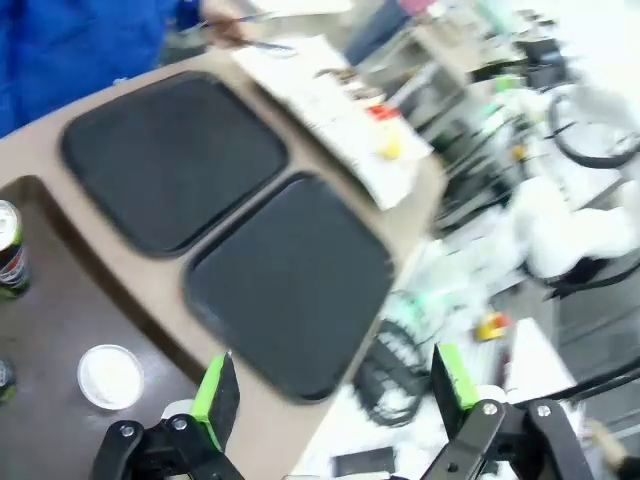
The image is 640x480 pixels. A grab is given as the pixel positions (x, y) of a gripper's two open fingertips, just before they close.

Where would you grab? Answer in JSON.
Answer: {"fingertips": [[69, 366], [147, 397]]}

